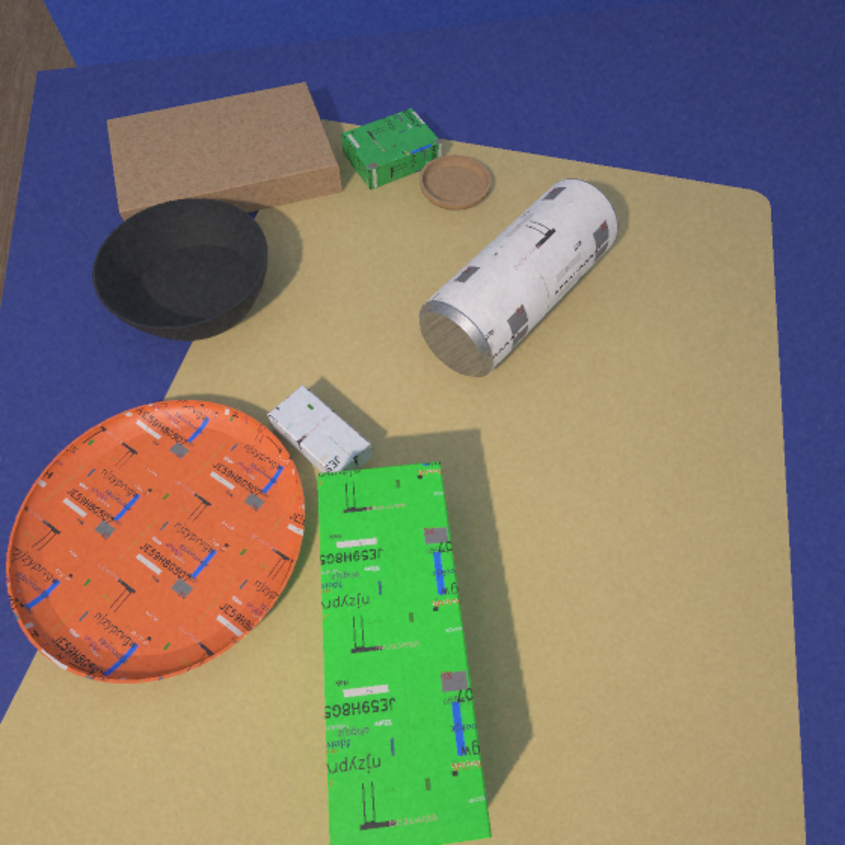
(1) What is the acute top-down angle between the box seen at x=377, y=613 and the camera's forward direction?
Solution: 8°
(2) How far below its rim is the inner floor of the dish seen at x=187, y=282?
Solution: 27 millimetres
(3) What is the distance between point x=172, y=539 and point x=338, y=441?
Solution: 97 millimetres
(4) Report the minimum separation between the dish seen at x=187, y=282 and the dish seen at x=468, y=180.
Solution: 119 millimetres
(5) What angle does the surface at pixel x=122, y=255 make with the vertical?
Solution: 23°
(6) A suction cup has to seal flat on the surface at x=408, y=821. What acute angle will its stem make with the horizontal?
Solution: 90°
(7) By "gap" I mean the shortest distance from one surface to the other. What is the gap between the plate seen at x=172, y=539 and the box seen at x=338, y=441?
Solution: 4 millimetres
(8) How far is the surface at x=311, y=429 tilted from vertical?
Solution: 90°
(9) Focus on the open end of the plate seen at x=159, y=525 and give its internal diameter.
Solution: 142 millimetres
